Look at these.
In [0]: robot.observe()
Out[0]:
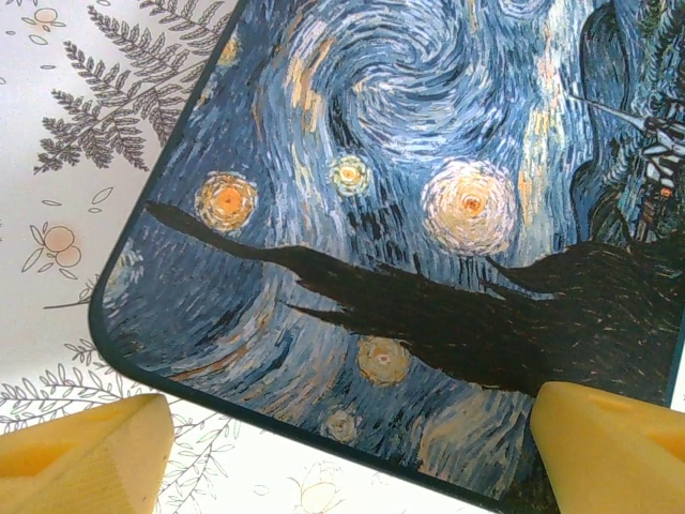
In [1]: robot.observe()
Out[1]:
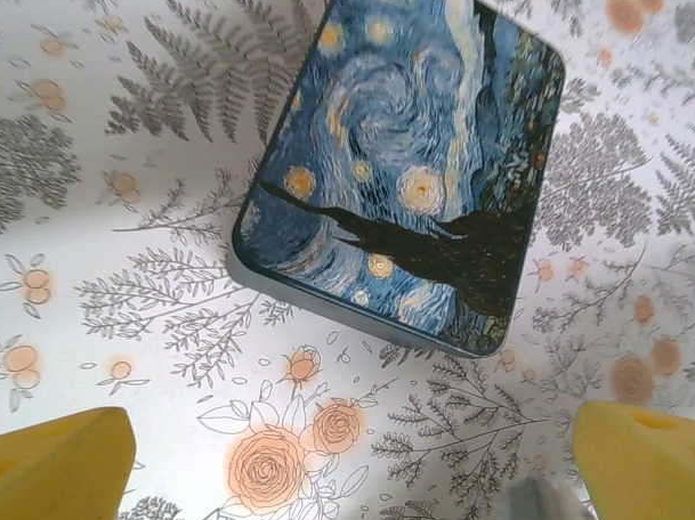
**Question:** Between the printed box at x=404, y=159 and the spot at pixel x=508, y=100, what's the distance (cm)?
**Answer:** Estimated: 7.0 cm.

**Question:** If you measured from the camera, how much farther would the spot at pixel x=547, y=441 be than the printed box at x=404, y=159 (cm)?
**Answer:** Something like 8.9 cm.

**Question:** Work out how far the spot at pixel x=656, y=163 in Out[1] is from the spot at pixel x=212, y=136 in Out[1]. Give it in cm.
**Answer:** About 34.6 cm apart.

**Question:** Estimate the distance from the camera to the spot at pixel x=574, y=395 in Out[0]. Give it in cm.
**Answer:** The camera is 8.4 cm from the spot at pixel x=574, y=395 in Out[0].

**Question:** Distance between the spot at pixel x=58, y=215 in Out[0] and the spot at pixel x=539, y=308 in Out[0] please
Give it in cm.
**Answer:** Somewhere around 16.6 cm.

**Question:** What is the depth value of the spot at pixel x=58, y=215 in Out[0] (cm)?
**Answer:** That's 15.5 cm.

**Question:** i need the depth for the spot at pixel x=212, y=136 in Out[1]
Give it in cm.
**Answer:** It's roughly 24.7 cm from the lens.

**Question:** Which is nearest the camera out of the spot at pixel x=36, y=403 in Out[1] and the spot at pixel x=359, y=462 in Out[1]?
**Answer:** It looks like the spot at pixel x=36, y=403 in Out[1] is nearer.

